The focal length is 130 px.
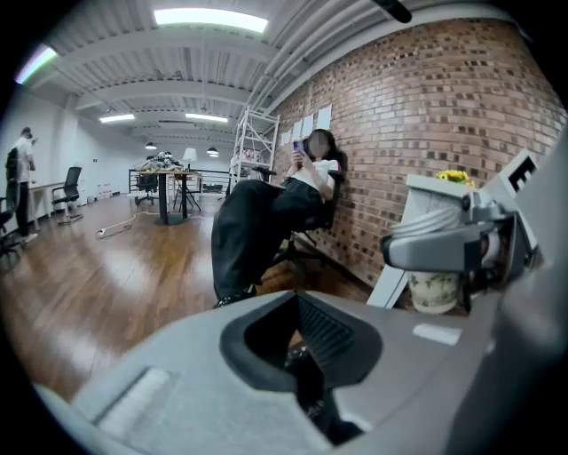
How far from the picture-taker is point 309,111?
4.345ft

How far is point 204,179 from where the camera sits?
399.1cm

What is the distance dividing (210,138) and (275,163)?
3596 millimetres

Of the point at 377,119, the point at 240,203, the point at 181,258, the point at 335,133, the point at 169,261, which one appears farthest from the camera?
the point at 335,133

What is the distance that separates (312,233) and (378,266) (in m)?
0.722

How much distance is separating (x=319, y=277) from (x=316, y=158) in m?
0.930

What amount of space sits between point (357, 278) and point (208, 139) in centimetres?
554.9

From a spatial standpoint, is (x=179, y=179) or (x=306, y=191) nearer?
(x=306, y=191)

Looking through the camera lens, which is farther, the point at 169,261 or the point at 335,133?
the point at 335,133

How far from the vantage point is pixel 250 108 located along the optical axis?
248.1 centimetres

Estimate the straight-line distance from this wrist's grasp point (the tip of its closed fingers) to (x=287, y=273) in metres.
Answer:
0.946

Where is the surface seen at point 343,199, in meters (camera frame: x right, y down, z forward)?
(0.441, -0.208, 1.044)

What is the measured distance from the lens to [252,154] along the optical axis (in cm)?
210.3

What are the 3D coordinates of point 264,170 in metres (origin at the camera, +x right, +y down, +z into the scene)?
(-0.173, -0.387, 0.898)

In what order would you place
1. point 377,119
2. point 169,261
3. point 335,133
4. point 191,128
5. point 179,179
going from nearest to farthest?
1. point 377,119
2. point 169,261
3. point 335,133
4. point 179,179
5. point 191,128

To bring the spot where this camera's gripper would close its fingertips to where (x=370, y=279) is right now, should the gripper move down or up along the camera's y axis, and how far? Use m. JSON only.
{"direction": "down", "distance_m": 0.338}

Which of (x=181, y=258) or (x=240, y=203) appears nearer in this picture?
(x=240, y=203)

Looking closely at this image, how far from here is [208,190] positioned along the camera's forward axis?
409.3 centimetres

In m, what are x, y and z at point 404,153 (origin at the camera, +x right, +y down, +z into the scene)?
(0.698, -0.435, 0.603)

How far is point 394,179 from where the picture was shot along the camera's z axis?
68.3cm

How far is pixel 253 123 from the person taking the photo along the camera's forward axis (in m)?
2.044

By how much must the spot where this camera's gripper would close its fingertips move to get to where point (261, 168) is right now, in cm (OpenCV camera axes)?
(-19.9, -44.0, 75.3)

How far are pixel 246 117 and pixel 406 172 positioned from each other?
223.4cm

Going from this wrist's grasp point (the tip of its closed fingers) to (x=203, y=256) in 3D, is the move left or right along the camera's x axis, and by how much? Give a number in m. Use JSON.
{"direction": "left", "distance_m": 0.732}

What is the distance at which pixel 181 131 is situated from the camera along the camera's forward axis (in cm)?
317.0

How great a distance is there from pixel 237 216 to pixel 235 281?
23.8cm

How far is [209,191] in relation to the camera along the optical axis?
4.116 metres
